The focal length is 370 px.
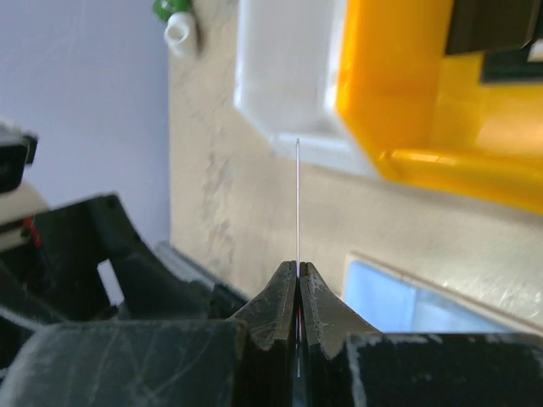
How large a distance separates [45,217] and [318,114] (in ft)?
0.72

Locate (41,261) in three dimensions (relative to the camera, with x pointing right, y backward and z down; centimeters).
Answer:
(-15.0, -25.3, 3.8)

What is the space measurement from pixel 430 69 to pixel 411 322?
0.549 feet

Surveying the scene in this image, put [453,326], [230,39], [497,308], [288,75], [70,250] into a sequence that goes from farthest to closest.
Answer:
[230,39] → [288,75] → [70,250] → [453,326] → [497,308]

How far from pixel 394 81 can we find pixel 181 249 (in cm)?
52.6

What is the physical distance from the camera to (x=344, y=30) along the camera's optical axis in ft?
0.61

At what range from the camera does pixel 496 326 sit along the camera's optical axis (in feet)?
0.67

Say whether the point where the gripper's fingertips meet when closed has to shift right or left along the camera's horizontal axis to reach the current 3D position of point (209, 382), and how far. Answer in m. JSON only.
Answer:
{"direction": "left", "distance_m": 0.016}

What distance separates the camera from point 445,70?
0.22 metres

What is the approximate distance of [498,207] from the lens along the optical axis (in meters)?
0.20

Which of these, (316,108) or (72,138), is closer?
(316,108)

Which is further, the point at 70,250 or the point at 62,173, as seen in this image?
the point at 62,173

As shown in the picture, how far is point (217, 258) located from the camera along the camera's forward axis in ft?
1.74

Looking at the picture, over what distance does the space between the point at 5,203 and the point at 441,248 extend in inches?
11.11

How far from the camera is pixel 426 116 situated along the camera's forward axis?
0.728ft

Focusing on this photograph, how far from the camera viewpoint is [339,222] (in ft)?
1.02

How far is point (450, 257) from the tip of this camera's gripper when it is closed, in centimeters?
13.1

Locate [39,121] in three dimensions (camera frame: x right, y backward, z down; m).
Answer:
(-0.369, -0.619, -0.131)

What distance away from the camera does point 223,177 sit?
0.50 metres

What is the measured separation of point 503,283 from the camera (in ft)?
0.66

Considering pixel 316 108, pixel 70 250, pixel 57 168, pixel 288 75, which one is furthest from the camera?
pixel 57 168

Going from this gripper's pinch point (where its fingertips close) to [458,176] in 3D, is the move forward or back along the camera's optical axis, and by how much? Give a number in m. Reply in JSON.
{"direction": "forward", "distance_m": 0.031}

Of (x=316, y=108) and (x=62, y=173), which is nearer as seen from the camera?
(x=316, y=108)

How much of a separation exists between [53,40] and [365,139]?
61.0cm

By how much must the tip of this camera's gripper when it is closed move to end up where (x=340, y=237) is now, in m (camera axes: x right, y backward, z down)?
(0.048, -0.166, 0.001)

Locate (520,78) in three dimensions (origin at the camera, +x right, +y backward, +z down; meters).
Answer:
(0.129, -0.180, -0.065)

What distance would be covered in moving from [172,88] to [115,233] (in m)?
0.42
